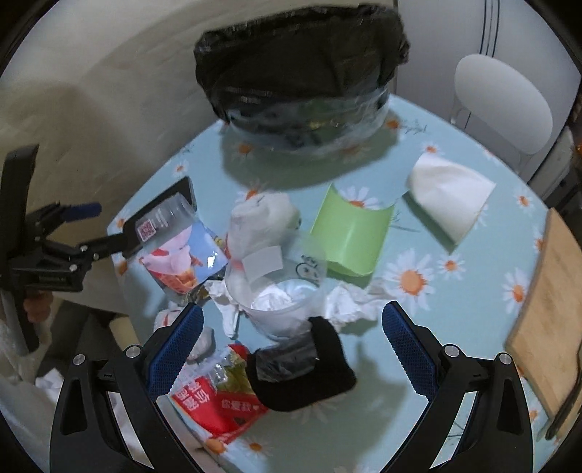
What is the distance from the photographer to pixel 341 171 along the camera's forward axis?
27.7cm

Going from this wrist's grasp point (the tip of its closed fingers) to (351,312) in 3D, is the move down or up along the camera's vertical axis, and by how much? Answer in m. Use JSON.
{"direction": "down", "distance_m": 0.023}

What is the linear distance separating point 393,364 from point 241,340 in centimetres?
15.8

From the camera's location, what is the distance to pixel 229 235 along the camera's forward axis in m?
0.208

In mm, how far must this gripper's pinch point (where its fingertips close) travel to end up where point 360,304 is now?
80

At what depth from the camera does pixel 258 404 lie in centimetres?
17.9

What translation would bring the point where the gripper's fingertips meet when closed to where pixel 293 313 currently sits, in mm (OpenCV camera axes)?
(1, 17, 33)

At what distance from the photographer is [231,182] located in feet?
1.018

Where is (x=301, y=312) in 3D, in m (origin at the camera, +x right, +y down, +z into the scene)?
(0.009, 0.054, 0.165)

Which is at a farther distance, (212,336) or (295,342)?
(212,336)

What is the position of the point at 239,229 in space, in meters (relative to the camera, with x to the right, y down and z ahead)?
(-0.044, -0.011, 0.195)

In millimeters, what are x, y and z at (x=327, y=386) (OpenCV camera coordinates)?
(28, 110, 144)

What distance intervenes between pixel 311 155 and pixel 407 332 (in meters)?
0.243

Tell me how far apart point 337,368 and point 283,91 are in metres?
0.228

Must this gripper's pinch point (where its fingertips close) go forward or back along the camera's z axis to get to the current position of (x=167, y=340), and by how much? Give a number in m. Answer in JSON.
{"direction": "back", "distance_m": 0.054}

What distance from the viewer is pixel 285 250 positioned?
206 mm

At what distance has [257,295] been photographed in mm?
213

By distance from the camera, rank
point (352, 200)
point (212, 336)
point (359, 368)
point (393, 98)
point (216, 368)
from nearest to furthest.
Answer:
point (359, 368)
point (216, 368)
point (212, 336)
point (352, 200)
point (393, 98)

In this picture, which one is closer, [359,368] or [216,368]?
[359,368]

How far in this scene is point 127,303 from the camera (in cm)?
27.1

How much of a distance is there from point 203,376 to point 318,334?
144 mm

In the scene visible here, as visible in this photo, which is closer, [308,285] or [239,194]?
[308,285]

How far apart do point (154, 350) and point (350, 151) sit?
12.20 inches

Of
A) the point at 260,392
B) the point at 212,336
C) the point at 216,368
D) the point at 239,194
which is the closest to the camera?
the point at 260,392

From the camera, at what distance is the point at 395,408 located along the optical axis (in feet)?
0.511

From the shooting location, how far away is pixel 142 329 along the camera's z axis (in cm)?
24.7

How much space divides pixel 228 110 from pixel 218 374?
280mm
